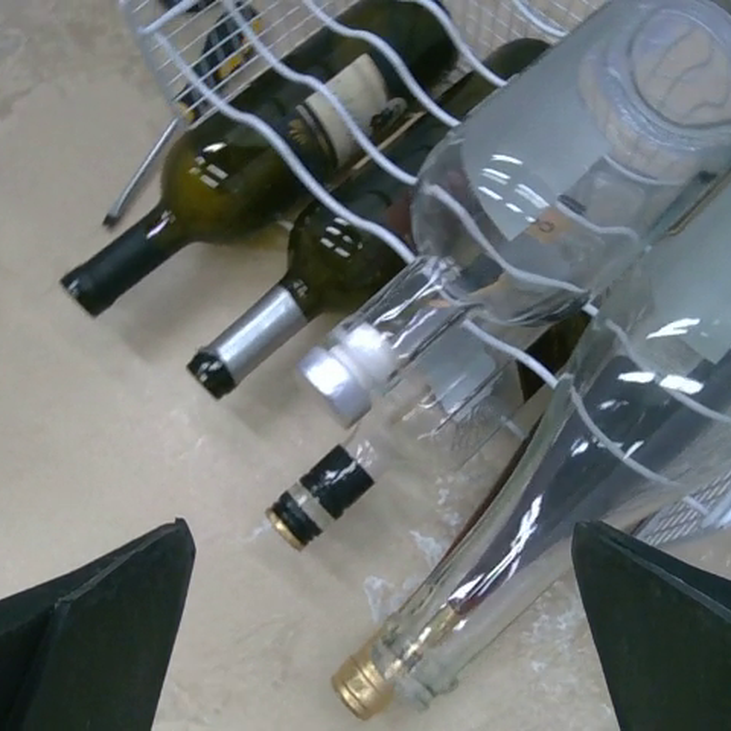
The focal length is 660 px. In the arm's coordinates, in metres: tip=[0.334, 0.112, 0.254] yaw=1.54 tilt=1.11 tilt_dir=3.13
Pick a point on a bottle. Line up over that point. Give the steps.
Bottle: pixel (230, 183)
Spot straight below the gripper: (394, 596)
Offset right in the picture ≈ -0.094 m
Offset up in the picture ≈ 0.227 m
Picture right, in the arm's axes = (cos(yaw), sin(yaw)) = (cos(1.54), sin(1.54)) = (0.031, 1.000)
Picture up, in the arm's axes = (-sin(yaw), cos(yaw)) = (-1.000, 0.031)
Move = offset right × picture right + offset up × picture up = -0.094 × (0.031, 1.000) + 0.227 × (-1.000, 0.031) = (-0.230, -0.087) m
New position = tip + move = (0.334, 0.112) + (-0.230, -0.087) = (0.104, 0.025) m
Length of the move = √((-0.230)² + (-0.087)²) = 0.246 m
Lined up before moving (within 0.02 m)? 0.246 ≥ 0.02, so no
